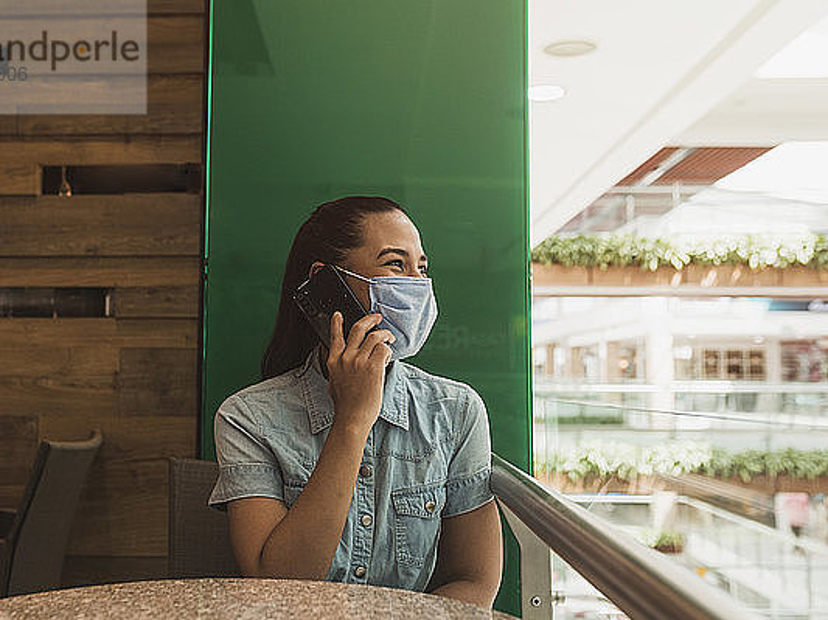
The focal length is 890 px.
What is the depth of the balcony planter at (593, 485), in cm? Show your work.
Endpoints: (540, 482), (665, 485)
True size: about 38.3 cm
Apparent size = sqrt((665 - 540)^2 + (485 - 482)^2) = 125 px
Depth = focal length * true size / apparent size = 890 * 38.3 / 125 = 272.7 cm
